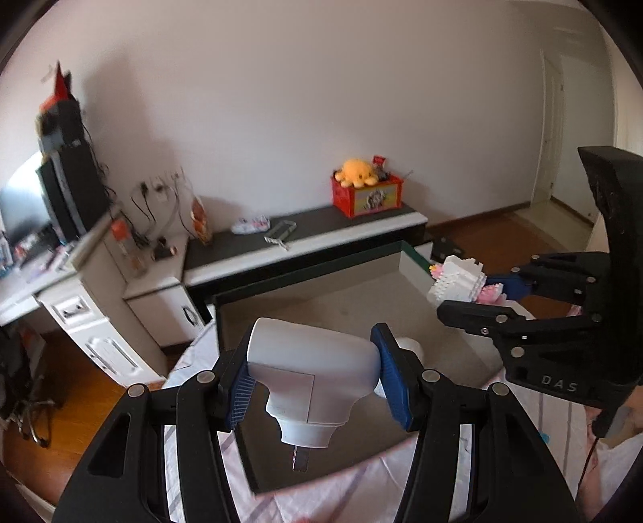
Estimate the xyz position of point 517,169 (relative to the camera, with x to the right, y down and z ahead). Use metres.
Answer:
(2.065, -0.975, 1.766)

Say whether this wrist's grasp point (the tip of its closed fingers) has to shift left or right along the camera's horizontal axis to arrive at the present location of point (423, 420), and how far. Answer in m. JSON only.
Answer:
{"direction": "right", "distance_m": 0.033}

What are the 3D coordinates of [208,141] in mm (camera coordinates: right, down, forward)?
(-483, -556, 945)

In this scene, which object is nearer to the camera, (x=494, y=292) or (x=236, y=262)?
(x=494, y=292)

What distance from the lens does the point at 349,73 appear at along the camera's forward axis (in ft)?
3.132

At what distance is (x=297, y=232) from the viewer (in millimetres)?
1122

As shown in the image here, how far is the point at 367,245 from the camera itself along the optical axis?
43.85 inches

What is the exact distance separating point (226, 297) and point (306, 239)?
0.803 metres

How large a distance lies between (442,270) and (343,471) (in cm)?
19.5

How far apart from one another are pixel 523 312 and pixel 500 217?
2424 mm

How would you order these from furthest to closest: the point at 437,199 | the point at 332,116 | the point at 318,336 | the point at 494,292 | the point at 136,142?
the point at 437,199
the point at 332,116
the point at 136,142
the point at 494,292
the point at 318,336

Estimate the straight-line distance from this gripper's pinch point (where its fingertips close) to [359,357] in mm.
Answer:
44

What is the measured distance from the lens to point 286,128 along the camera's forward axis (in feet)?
3.399

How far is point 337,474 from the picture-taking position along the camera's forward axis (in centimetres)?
16.5

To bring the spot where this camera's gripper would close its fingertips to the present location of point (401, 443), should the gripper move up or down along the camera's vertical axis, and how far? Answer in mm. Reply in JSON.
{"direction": "down", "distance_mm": 136}

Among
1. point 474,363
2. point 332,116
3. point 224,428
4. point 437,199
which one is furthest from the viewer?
point 437,199

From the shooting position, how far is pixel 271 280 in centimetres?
30.4

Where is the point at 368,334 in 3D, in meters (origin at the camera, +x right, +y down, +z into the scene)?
(0.065, 0.086, 0.291)

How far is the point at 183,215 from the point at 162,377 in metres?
0.801

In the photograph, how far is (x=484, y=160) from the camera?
5.093ft

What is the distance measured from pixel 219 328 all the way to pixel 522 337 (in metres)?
0.275

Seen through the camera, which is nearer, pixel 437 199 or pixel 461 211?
pixel 437 199

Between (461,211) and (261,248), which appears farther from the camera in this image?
(461,211)

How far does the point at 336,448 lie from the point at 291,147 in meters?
1.181

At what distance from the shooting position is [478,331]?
11.8cm

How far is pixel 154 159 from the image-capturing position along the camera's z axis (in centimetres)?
88.6

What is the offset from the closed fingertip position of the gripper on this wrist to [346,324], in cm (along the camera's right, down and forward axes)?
(3.9, 4.0, 17.7)
